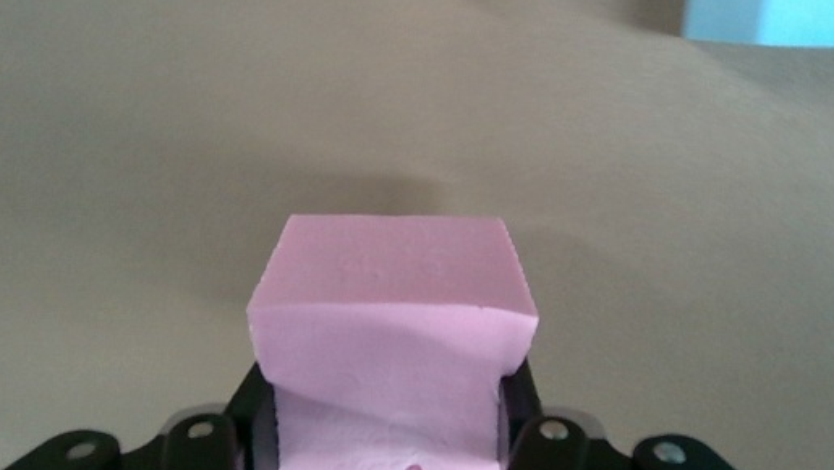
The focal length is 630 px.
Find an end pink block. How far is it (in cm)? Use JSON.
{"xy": [389, 323], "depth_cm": 13.1}
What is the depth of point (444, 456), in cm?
14.2
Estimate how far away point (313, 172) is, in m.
0.235
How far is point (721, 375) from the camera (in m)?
0.244
